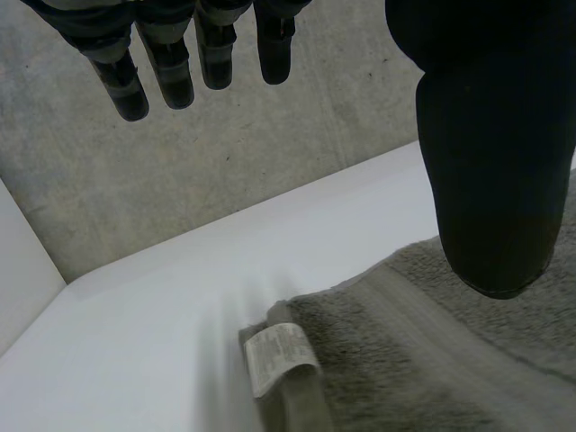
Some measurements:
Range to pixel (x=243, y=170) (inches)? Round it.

26 inches.

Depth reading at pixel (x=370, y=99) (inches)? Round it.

27 inches.

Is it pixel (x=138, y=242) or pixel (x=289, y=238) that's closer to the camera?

The nearer one is pixel (x=289, y=238).

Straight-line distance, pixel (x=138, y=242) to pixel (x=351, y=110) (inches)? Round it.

I'd say 19 inches.

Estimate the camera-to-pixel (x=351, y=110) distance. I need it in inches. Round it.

It's roughly 27 inches from the lens.

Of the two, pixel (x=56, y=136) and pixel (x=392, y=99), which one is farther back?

That would be pixel (x=392, y=99).

